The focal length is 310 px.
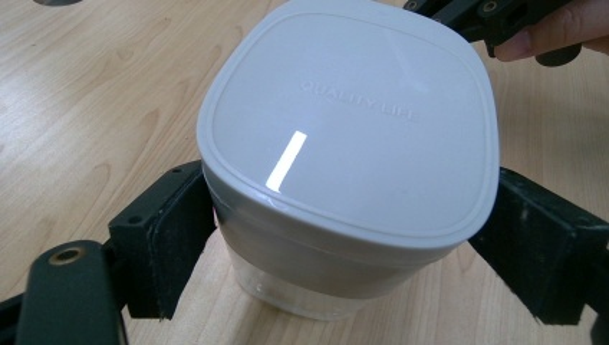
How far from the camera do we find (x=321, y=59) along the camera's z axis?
0.274 feet

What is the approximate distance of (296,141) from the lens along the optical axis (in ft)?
0.23

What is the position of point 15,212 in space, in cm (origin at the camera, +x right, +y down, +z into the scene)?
(-16.0, 2.2, 17.1)

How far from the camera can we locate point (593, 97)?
276mm

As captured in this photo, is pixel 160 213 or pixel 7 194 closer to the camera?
pixel 160 213

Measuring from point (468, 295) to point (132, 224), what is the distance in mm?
175

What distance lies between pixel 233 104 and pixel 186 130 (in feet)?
0.50

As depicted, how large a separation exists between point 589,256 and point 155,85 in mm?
254

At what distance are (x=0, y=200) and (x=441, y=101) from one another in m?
0.23

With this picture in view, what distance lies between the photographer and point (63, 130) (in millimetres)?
203

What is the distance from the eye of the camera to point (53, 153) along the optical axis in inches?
7.62

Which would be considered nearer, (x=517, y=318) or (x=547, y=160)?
(x=517, y=318)

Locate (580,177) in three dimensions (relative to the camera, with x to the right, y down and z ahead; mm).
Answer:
(201, 4, 225)

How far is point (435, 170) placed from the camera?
0.07 m

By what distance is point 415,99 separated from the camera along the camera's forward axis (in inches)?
3.12

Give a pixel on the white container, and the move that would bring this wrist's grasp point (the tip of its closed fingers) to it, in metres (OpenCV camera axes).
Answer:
[352, 144], offset (0.001, -0.008, -0.040)

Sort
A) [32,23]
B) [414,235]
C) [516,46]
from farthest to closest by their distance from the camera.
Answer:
[32,23], [516,46], [414,235]

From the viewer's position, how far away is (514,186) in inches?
3.14
